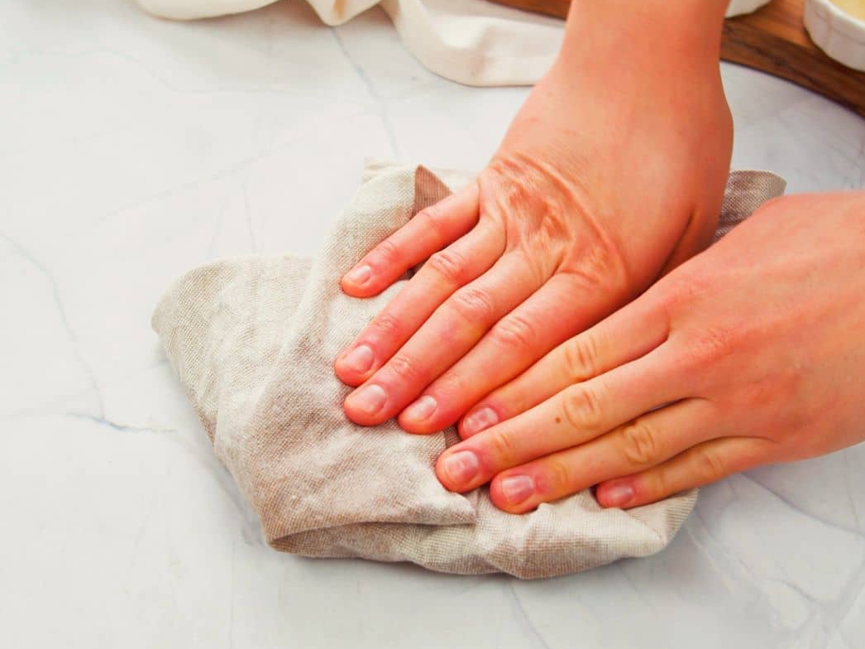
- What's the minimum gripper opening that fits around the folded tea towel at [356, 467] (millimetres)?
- Approx. 225 millimetres.
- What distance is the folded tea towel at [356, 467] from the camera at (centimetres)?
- Approx. 58.5 centimetres.
